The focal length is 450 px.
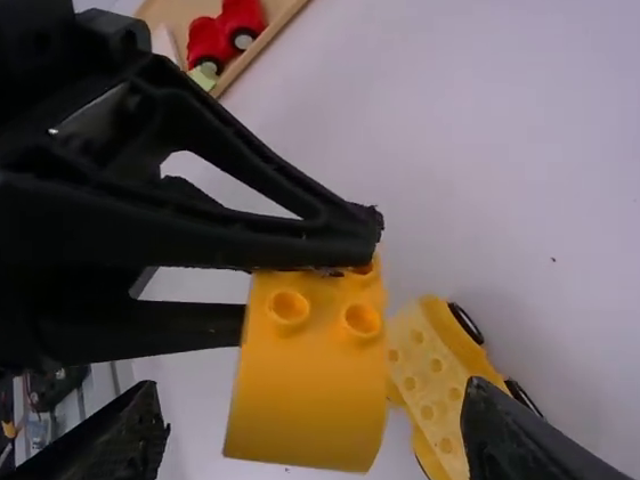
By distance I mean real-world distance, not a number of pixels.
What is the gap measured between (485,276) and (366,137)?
13.8 centimetres

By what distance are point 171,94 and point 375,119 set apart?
0.782 feet

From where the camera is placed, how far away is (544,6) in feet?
0.951

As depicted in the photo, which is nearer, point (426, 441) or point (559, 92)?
point (426, 441)

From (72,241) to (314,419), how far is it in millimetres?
61

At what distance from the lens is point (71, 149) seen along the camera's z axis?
3.77 inches

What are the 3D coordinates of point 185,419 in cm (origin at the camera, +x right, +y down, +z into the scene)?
(-10.6, 14.1, 34.7)

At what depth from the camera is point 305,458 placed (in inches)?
3.67

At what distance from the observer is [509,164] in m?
0.271

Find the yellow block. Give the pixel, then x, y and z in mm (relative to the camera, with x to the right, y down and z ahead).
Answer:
(308, 399), at (-2, 32, 90)

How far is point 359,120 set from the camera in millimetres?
344

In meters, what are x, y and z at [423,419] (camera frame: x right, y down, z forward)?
(0.050, 0.086, 0.215)

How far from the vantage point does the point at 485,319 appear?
25.1 centimetres

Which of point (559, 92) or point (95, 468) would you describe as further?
point (559, 92)

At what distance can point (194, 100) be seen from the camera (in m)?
0.120

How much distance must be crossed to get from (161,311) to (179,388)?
28.1cm

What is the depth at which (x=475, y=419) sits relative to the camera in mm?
86

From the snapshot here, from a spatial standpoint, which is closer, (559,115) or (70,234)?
(70,234)
